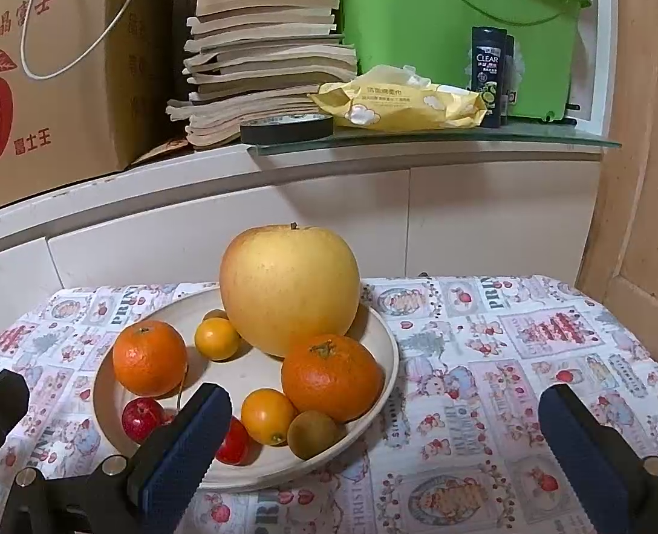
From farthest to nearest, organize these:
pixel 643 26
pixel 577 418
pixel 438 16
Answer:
pixel 643 26, pixel 438 16, pixel 577 418

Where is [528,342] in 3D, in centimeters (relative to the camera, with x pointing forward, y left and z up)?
(23.4, -14.2, -5.5)

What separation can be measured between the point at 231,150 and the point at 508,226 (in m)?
0.412

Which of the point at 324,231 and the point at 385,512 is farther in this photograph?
the point at 324,231

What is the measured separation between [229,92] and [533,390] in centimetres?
42.8

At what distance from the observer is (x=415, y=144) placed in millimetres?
406

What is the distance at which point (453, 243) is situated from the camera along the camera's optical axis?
0.498 meters

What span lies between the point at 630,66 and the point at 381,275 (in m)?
0.723

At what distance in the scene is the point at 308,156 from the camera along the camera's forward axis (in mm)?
377

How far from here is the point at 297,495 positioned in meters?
0.158

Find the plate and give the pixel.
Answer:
[386,355]

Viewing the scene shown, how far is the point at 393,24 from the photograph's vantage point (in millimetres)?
375

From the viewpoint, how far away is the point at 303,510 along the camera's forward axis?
0.493ft

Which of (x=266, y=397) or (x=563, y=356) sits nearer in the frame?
(x=266, y=397)

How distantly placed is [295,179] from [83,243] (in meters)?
0.246

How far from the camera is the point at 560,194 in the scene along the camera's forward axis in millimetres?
529

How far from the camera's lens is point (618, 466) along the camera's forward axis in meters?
0.053

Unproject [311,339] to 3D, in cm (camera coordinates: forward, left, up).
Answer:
(19.9, 1.0, -3.9)
